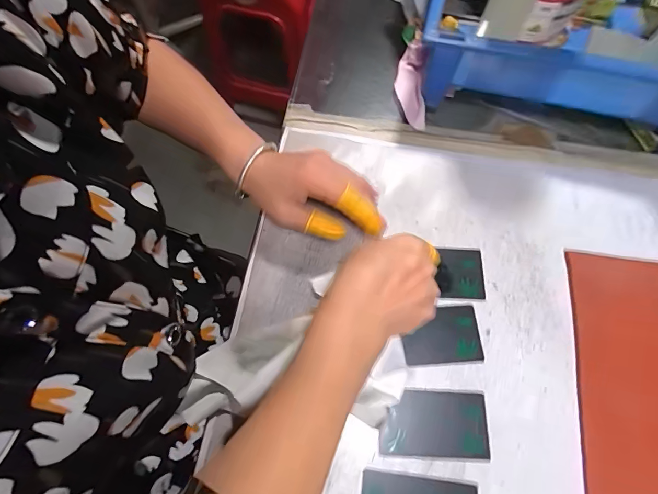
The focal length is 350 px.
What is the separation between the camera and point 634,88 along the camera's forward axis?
318 millimetres

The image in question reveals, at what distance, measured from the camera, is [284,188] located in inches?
11.88

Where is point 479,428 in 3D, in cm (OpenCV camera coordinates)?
(12.0, 14.4, 28.2)

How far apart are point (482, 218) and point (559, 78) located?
5.66 inches

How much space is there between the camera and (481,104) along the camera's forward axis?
0.410 meters

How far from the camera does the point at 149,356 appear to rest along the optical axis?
190mm

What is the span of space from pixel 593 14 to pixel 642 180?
19.3cm

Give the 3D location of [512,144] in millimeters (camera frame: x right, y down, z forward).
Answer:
(198, -110, 380)

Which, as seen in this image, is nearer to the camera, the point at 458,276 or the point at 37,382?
the point at 37,382

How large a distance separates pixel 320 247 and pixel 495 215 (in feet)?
0.573

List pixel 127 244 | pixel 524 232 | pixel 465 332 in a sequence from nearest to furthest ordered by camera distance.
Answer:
1. pixel 127 244
2. pixel 465 332
3. pixel 524 232

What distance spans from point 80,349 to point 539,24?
0.399m

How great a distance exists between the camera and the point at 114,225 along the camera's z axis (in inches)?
7.09

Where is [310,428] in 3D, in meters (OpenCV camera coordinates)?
(-0.011, 0.105, 0.206)

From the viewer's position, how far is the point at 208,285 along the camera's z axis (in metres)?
0.396

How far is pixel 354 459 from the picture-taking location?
0.898 ft

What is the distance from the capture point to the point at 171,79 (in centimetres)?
34.9

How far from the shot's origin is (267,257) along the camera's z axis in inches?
12.96

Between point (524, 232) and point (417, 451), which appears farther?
point (524, 232)

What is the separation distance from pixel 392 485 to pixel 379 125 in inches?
13.29

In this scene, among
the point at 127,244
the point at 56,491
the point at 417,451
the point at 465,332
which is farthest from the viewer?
the point at 465,332

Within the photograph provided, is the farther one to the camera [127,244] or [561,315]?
[561,315]

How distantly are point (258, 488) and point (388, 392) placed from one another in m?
0.107
